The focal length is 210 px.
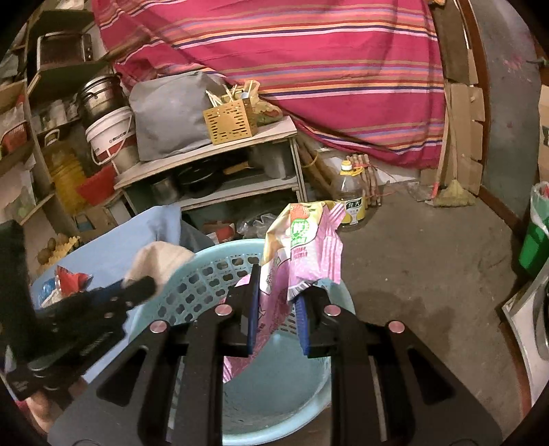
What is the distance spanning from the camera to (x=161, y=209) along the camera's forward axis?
0.515 metres

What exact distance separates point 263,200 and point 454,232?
3.374 ft

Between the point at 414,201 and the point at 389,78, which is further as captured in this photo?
the point at 414,201

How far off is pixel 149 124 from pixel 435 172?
160.8 cm

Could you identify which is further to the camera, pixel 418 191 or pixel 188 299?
pixel 418 191

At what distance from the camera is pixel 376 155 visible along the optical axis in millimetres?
1054

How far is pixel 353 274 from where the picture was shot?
31.74 inches

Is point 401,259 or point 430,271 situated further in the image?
point 401,259

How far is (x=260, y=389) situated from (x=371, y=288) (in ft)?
1.985

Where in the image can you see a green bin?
(534,240)

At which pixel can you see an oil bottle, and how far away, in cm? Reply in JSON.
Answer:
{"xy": [350, 199], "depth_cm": 92.9}

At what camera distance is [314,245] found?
0.315ft

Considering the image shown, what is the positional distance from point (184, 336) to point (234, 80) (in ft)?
3.394

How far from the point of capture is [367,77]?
2.593ft

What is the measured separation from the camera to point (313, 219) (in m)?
0.102

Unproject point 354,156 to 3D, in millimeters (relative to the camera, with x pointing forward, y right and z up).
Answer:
(1080, 444, 341)

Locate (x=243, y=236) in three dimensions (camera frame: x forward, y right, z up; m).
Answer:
(0.963, -0.139, -0.085)

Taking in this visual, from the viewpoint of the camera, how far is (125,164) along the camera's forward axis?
2.896ft

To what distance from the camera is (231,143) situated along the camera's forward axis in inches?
25.84
